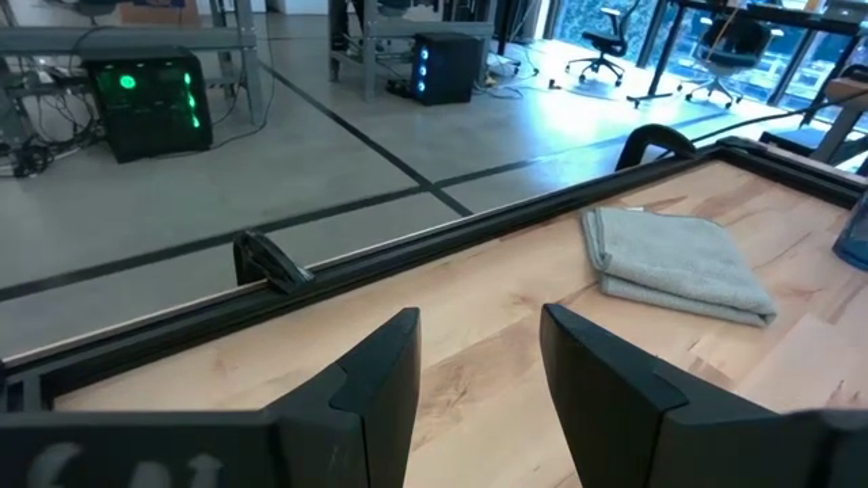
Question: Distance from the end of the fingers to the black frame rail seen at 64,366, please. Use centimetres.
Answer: Right now, the black frame rail seen at 64,366 is 26.5 cm from the gripper tips.

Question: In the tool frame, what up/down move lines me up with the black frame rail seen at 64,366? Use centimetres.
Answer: The up/down offset of the black frame rail seen at 64,366 from the tool axis, in the gripper's own frame, is 9.2 cm down.

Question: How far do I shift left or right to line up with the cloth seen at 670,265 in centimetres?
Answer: Lining my fingers up with the cloth seen at 670,265 takes a sideways move of 20.1 cm right.

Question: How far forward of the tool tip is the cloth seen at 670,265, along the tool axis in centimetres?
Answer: To be level with the cloth seen at 670,265, the gripper must still advance 27.4 cm.

